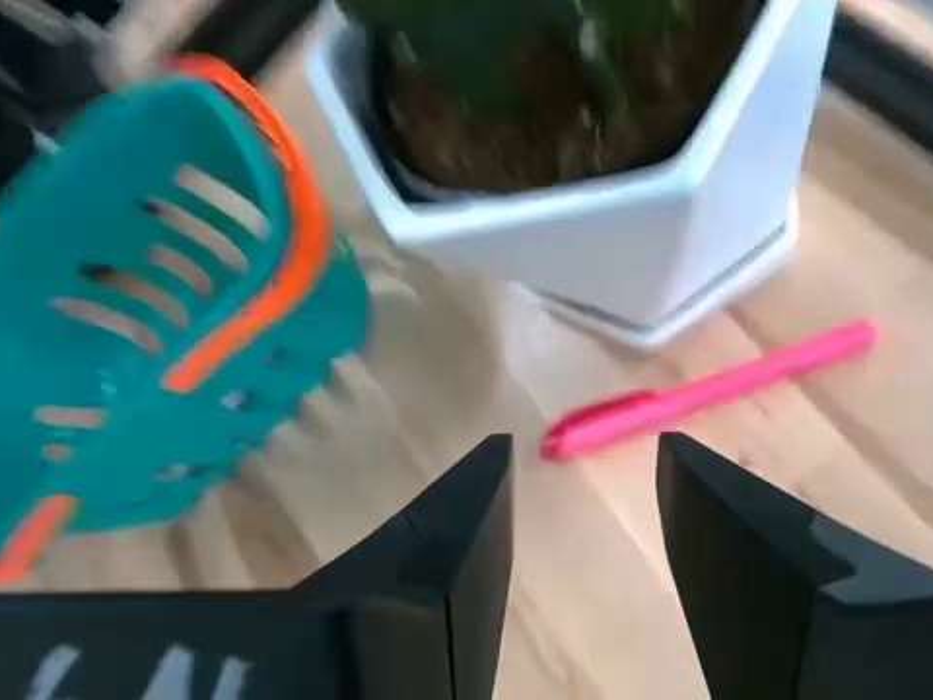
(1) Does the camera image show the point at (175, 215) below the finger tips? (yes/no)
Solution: No.
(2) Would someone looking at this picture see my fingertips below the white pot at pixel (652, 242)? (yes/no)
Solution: Yes.
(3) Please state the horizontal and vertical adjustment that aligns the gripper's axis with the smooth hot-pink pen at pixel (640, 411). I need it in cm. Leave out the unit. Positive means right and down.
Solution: 3.3, 5.8
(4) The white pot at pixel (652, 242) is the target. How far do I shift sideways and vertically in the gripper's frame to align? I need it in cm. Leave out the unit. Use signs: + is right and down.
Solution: 2.0, -2.5
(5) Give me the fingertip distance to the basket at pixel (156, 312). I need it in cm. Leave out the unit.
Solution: 37.0
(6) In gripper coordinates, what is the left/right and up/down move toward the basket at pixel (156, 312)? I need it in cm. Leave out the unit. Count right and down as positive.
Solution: -24.3, 5.8
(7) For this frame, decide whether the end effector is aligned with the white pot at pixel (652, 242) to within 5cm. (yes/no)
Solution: Yes.
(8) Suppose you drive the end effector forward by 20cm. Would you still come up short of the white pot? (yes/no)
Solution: No.
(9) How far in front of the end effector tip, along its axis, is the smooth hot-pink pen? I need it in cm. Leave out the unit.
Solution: 13.6
